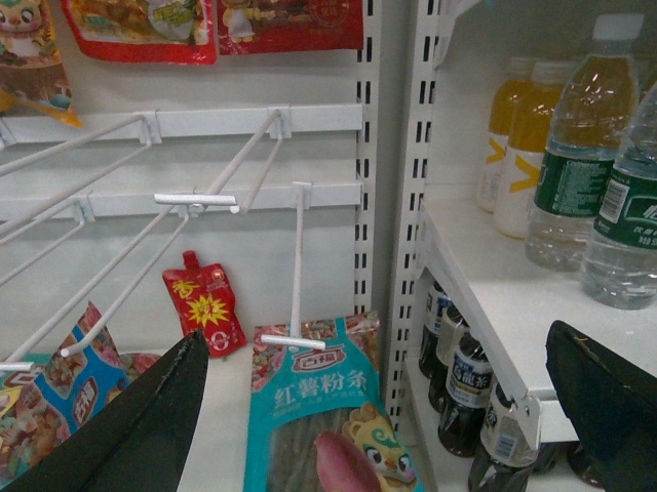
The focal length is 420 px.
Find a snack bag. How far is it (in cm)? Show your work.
Pixel: (254, 26)
Opposite edges: (219, 27), (362, 27)
Span in the image = 362 - 219 = 143 px
Physical span ≈ 14.5 cm
Distance = focal length × physical span / span in the image = 420 × 14.5 / 143 = 42.6 cm
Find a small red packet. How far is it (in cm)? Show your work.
Pixel: (199, 289)
Opposite edges: (179, 313), (234, 293)
Span in the image = √((234 - 179)² + (313 - 293)²) = 59 px
Physical span ≈ 8.8 cm
Distance = focal length × physical span / span in the image = 420 × 8.8 / 59 = 62.6 cm
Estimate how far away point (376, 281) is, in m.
0.673
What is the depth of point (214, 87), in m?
0.473
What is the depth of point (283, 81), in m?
0.481
